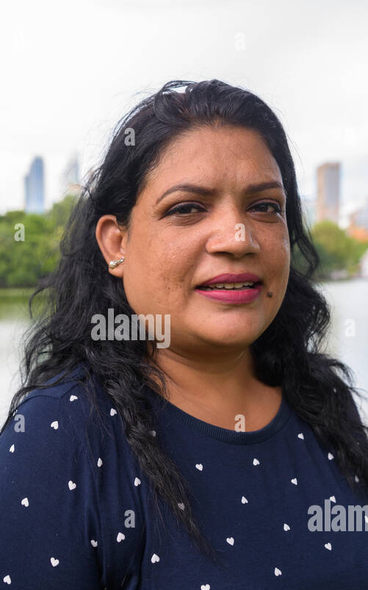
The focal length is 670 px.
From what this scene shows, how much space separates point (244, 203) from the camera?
130 cm

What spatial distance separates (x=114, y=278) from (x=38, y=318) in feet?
0.78

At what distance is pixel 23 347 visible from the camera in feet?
4.97

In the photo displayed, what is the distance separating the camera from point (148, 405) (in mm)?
1271

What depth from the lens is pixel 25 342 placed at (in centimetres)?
154

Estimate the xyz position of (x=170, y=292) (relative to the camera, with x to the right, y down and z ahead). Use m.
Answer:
(-0.03, 0.00, 1.26)

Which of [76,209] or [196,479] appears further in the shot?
[76,209]

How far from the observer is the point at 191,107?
1.35 m

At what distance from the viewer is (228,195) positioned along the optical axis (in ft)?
4.16

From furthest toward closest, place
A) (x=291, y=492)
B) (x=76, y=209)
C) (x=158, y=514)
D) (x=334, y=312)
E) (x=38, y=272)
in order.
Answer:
(x=334, y=312), (x=38, y=272), (x=76, y=209), (x=291, y=492), (x=158, y=514)

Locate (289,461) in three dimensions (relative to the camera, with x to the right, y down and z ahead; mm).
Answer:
(218, 343, 1364)

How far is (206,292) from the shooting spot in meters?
1.25

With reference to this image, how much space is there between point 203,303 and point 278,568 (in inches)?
19.5

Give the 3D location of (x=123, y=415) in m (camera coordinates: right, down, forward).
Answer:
(-0.11, 0.22, 1.19)

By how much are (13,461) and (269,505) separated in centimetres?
49

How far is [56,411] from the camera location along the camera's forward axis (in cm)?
110

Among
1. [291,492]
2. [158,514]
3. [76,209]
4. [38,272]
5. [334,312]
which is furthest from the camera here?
[334,312]

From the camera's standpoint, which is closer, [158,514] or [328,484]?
[158,514]

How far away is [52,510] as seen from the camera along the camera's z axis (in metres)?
1.01

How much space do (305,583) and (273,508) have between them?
14 cm

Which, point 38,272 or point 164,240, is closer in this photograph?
point 164,240

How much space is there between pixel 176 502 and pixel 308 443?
441mm

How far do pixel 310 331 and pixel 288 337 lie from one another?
0.40 ft
